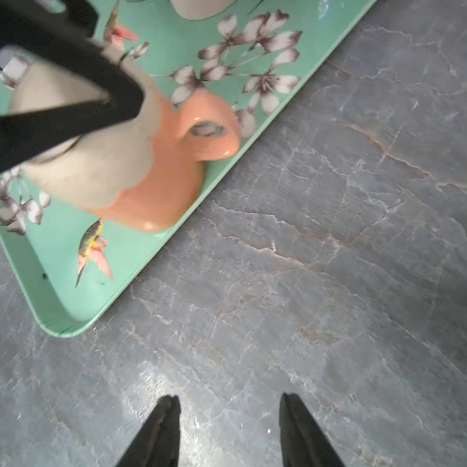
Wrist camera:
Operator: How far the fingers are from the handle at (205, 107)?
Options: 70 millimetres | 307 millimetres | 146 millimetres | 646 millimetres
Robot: 146 millimetres
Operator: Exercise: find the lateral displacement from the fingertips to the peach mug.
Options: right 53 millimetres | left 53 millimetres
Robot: left 53 millimetres
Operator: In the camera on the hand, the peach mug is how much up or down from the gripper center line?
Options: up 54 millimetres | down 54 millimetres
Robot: up 54 millimetres
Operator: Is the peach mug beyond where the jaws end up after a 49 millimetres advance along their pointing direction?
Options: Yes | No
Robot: Yes
